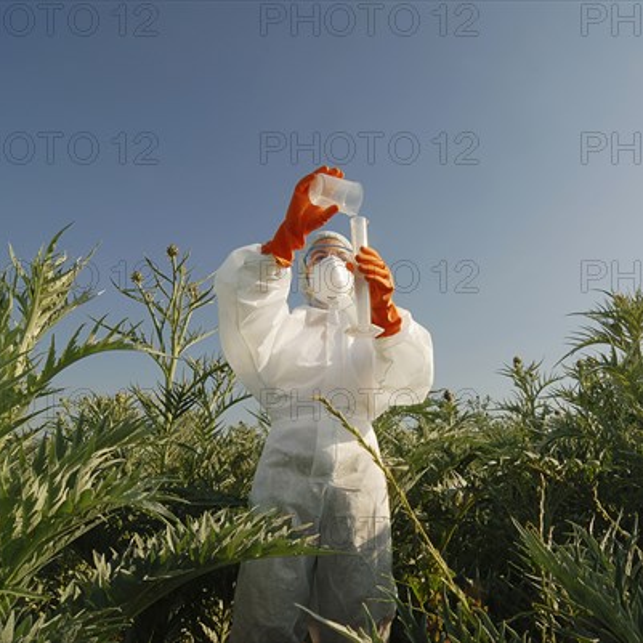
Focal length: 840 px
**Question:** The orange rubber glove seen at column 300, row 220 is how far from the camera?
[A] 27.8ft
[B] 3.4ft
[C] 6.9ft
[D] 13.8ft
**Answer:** C

